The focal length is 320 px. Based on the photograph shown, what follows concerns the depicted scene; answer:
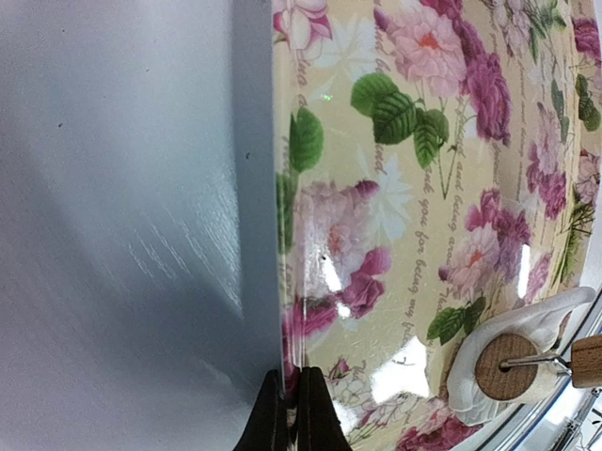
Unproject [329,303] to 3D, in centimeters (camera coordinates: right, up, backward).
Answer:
(1.0, -2.4, -8.9)

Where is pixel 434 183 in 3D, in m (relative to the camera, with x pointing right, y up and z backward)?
(0.043, 0.011, -0.091)

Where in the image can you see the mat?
(423,188)

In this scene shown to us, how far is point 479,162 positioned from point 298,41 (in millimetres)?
74

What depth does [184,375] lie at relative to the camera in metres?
0.082

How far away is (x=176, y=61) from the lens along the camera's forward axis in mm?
63

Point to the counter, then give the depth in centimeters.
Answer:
[113, 188], 6.4 centimeters

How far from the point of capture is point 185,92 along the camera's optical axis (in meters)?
0.065

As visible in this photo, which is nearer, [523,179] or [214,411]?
[214,411]

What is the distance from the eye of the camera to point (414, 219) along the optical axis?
9.1 cm

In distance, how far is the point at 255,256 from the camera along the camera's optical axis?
7.9 centimetres

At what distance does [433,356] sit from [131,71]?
143mm

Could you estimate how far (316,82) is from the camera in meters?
0.070

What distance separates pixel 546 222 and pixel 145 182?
17.9 centimetres

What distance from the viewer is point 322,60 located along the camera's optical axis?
68 mm

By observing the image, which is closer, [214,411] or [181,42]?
[181,42]

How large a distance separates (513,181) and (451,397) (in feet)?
0.349

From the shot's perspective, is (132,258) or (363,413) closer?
(132,258)

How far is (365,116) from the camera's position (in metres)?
0.077
